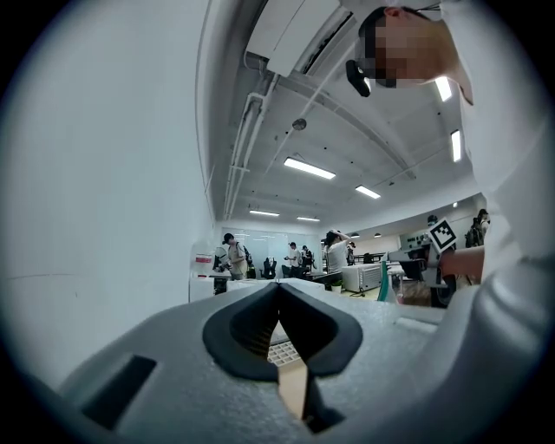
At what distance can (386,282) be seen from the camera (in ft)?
0.882

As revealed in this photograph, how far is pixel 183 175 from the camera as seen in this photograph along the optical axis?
0.901m

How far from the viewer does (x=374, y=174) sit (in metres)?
3.747

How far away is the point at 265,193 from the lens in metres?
5.513

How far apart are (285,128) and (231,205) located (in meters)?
2.885

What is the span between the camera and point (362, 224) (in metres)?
4.920

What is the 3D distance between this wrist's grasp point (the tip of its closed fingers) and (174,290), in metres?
1.283

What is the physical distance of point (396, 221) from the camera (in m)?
3.825

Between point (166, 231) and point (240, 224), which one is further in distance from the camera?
point (240, 224)

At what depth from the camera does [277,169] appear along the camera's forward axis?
3.904 metres

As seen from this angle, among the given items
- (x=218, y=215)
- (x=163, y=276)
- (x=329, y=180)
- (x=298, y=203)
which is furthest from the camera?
(x=298, y=203)

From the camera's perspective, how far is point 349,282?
1.264 meters

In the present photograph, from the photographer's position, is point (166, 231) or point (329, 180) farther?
point (329, 180)

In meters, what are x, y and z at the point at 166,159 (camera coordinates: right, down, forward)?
(-0.631, -0.340, 0.573)

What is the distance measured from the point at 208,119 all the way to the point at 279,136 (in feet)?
6.122

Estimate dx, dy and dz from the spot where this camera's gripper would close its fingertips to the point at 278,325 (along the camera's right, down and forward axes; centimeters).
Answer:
(-0.4, 38.2, 33.4)

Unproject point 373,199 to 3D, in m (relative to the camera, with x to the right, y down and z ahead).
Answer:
(4.033, -0.799, 4.783)

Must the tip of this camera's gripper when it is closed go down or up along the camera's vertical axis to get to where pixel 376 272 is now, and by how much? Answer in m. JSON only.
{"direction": "down", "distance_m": 0.568}

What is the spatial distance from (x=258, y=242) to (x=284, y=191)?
244.6 cm

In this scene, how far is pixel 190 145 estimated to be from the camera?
88.3cm

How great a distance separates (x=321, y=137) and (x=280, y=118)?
105.6 centimetres

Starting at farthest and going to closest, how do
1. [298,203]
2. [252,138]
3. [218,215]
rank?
[298,203]
[218,215]
[252,138]

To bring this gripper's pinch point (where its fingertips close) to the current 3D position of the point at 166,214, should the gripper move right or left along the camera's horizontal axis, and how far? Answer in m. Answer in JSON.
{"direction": "left", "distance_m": 0.739}

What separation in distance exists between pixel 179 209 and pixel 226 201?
295.1 cm

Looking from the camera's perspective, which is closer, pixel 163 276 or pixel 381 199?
pixel 163 276

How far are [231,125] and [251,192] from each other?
10.862 feet

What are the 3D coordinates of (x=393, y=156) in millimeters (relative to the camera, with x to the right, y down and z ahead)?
(3040, -1643, 2582)
